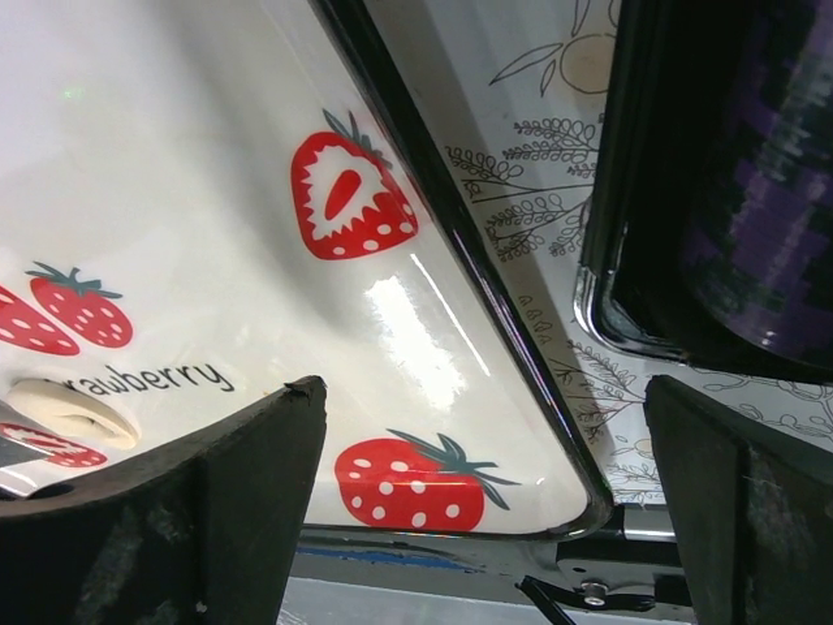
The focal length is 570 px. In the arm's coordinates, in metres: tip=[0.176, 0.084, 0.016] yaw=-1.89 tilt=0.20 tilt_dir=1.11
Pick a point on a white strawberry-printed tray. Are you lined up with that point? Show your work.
White strawberry-printed tray: pixel (189, 250)
Where the gripper would land: (494, 349)
Offset right in the image ~ -0.084 m
Offset up in the image ~ 0.023 m
Image right, in the arm's axes = (cos(yaw), sin(yaw)) = (cos(-1.89), sin(-1.89)) = (-0.314, -0.949)
Image up, in the arm's axes = (-sin(yaw), cos(yaw)) = (0.949, -0.314)
Move = offset right * image right + offset up * image up = -0.084 * (-0.314, -0.949) + 0.023 * (0.949, -0.314) = (0.048, 0.072) m
Goal = tip + move = (0.176, 0.084) + (0.048, 0.072) = (0.224, 0.156) m
Length of the move = sqrt(0.048**2 + 0.072**2) = 0.087 m
Lined up (within 0.02 m)? 0.087 >= 0.02, so no
